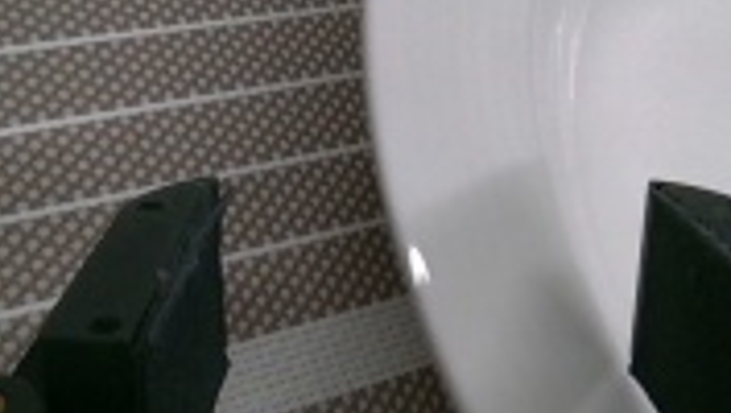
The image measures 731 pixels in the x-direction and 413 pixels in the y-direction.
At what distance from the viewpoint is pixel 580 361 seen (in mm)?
105

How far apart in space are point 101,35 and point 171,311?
0.07 meters

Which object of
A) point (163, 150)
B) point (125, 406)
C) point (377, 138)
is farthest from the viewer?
point (163, 150)

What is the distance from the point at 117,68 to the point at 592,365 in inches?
3.18

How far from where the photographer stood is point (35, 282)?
4.69 inches

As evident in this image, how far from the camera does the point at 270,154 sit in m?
0.14

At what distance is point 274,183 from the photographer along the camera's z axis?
0.451 ft

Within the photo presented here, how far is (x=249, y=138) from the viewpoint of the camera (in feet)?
0.46

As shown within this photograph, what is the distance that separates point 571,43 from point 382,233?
47 millimetres

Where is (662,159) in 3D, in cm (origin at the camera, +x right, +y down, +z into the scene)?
(5.3, -0.9, 16.0)

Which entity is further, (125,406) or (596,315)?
(596,315)

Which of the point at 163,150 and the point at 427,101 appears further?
the point at 163,150

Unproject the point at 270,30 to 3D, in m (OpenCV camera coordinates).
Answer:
(-0.016, -0.029, 0.147)

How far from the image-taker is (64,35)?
0.13 meters

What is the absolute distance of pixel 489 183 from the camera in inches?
4.50

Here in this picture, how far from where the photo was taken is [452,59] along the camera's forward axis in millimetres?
117

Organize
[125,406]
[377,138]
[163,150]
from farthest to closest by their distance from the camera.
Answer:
1. [163,150]
2. [377,138]
3. [125,406]

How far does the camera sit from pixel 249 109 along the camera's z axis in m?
0.14

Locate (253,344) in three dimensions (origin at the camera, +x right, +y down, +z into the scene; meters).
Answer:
(-0.016, 0.020, 0.127)

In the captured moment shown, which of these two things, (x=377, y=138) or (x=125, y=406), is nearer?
(x=125, y=406)

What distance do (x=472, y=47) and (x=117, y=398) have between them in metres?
0.07

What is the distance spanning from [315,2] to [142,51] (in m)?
0.03
